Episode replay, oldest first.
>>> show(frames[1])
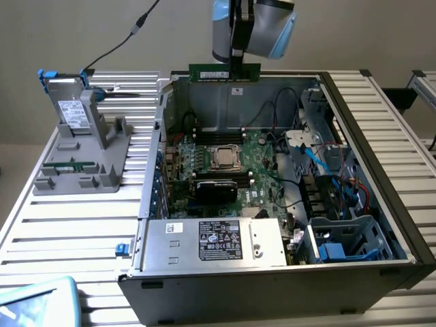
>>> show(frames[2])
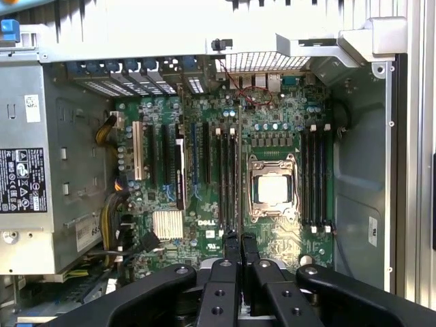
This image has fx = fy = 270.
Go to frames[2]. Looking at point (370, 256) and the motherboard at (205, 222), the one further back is the motherboard at (205, 222).
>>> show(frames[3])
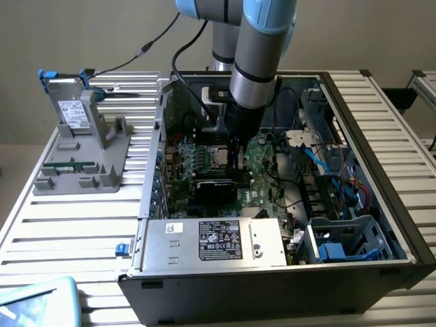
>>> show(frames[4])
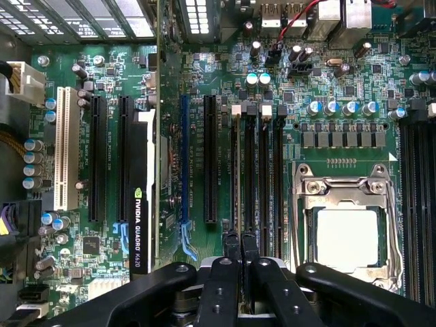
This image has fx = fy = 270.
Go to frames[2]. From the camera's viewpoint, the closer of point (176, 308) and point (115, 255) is point (176, 308).
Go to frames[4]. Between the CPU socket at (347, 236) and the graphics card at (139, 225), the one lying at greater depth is the CPU socket.
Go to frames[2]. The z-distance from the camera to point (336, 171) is 0.388 metres.
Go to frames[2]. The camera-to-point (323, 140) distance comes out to 0.389 metres.
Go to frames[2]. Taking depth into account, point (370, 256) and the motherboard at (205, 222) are 0.219 metres apart.
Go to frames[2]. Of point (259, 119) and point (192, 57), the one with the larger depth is point (259, 119).
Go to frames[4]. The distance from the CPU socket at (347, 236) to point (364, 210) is 0.022 metres.
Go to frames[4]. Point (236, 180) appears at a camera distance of 0.193 metres.
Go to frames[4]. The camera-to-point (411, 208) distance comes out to 0.194 metres.
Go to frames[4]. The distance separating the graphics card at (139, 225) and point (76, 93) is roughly 0.121 metres.
